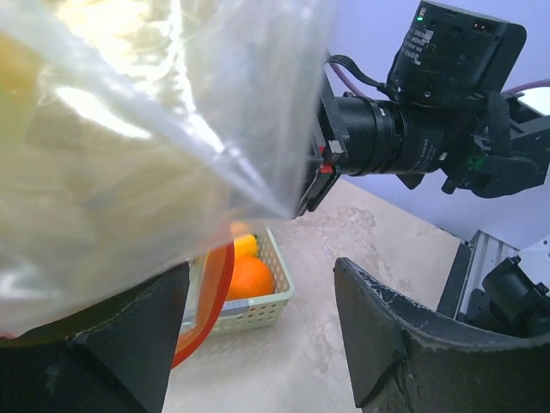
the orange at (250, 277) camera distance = 44.1 cm
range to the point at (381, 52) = 68.7 cm
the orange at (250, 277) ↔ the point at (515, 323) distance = 34.5 cm
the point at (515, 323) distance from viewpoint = 42.3 cm
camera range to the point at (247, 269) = 44.9 cm
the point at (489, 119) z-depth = 23.3 cm
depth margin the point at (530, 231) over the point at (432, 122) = 43.5 cm
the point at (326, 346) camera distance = 46.4 cm
